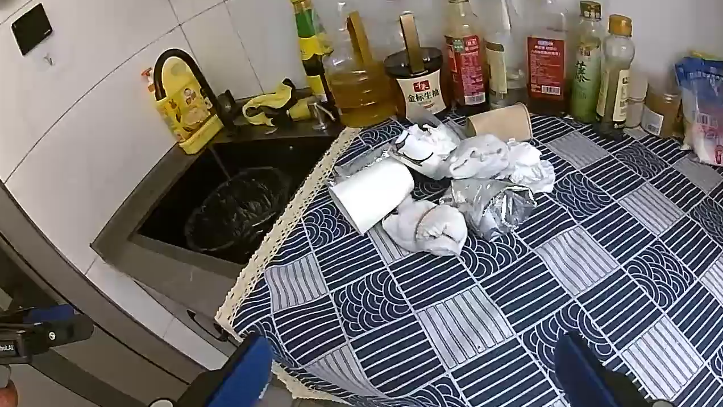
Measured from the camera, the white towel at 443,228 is 362 mm away.
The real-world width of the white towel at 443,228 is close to 52 mm.
